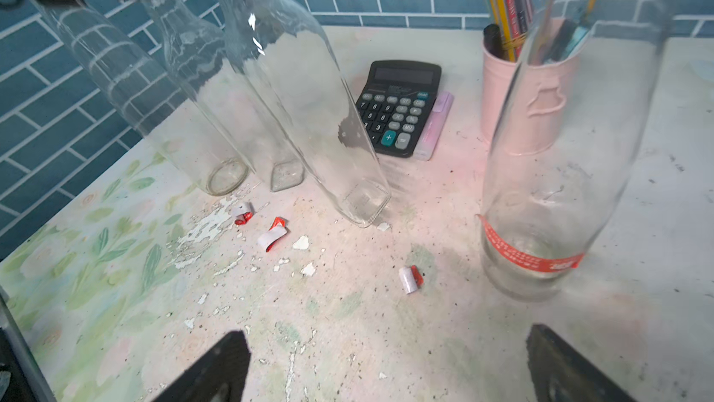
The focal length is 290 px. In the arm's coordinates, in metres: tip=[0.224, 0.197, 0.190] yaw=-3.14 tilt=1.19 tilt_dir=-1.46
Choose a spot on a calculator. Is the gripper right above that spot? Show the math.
Calculator: pixel (398, 105)
Where the gripper would land: (438, 399)
Error right in the picture ≈ -0.016 m
Error up in the picture ≈ 0.329 m
Picture right, in the arm's axes = (cos(yaw), sin(yaw)) = (cos(-3.14), sin(-3.14)) = (-1.000, -0.002)
Picture up, in the arm's axes = (-sin(yaw), cos(yaw)) = (0.002, -1.000)
Move = error right × picture right + error up × picture up = -0.016 × (-1.000, -0.002) + 0.329 × (0.002, -1.000) = (0.017, -0.329) m
Goal = tip + move = (0.224, 0.197) + (0.017, -0.329) = (0.241, -0.132) m
Distance to move = √(0.017² + (-0.329)²) = 0.329 m
Lined up (within 0.02 m)? 0.329 ≥ 0.02, so no
